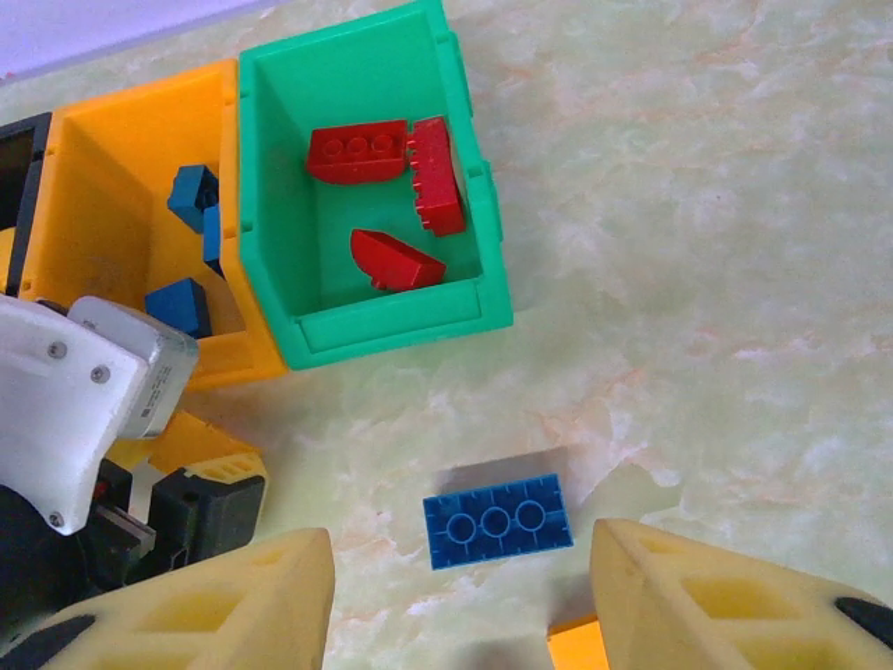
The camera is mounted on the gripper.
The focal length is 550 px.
**are my fingertips right of the orange container seen at (106, 237)?
Options: No | Yes**
Yes

**Which horizontal direction in the frame leads the blue lego seen at (519, 517) to the blue brick seen at (197, 189)?
Options: left | right**
left

**Is the green container seen at (385, 66) farther from the gripper's fingertips than 100 mm, taking the shortest straight path?
Options: Yes | No**
Yes

**Which way in the image, up or down, should the robot move the orange container seen at (106, 237) to put it at the green container seen at (385, 66)?
Options: up | down**
up

**The green container seen at (385, 66) doesn't move. Which direction in the frame, up or down, does the blue brick seen at (197, 189) have to travel to reach it?
Options: up | down**
up

**Using the blue lego seen at (519, 517) as the origin, is the orange container seen at (106, 237) up or down along the image's vertical axis?
Options: up | down**
up

